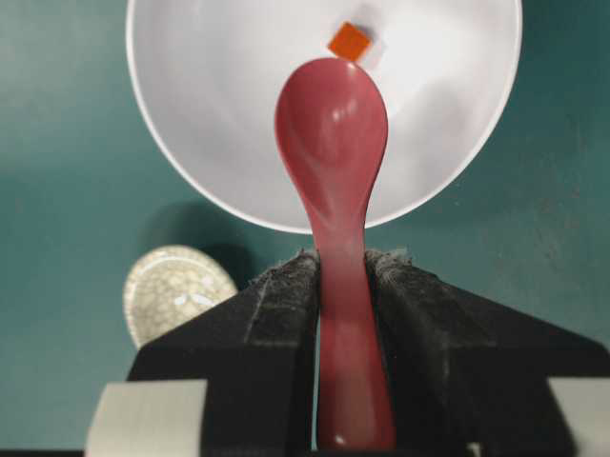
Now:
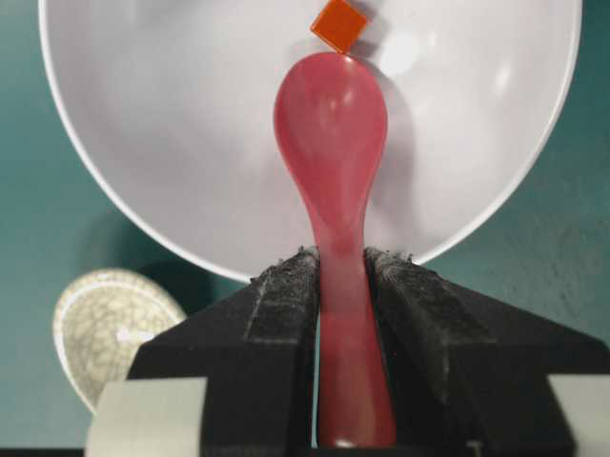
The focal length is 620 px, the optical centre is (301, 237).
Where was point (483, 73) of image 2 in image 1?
[459, 67]
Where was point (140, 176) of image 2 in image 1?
[197, 156]
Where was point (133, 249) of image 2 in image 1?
[188, 235]
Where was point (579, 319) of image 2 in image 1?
[564, 276]
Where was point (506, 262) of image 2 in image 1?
[497, 229]
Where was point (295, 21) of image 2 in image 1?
[313, 40]
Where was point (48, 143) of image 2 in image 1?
[120, 150]
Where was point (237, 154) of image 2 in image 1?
[271, 144]
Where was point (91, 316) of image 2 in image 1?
[154, 290]
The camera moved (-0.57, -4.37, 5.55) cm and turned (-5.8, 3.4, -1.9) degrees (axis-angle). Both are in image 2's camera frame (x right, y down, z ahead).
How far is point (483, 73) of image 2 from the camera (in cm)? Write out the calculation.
In image 1: (459, 67)
Lens distortion: small
Without the rotation = (459, 67) rotated by (5.8, -3.4, 1.9) degrees = (432, 5)
Disparity in y = 5 − 73 = -68 px
Pixels from centre = 5 − 237 = -232 px
Depth = (focal length × move down − pixels from centre × move ahead) / disparity = (620 × (-4.37) − (-232) × 5.55) / (-68) = (-2709.4 − (-1287.6)) / (-68) = -1421.8 / (-68) = 20.9 cm
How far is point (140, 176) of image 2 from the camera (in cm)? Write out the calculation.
In image 1: (197, 156)
Lens distortion: small
Without the rotation = (197, 156) rotated by (5.8, -3.4, 1.9) degrees = (160, 86)
Disparity in y = 86 − 176 = -90 px
Pixels from centre = 86 − 237 = -151 px
Depth = (focal length × move down − pixels from centre × move ahead) / disparity = (620 × (-4.37) − (-151) × 5.55) / (-90) = (-2709.4 − (-838.05)) / (-90) = -1871.35 / (-90) = 20.8 cm
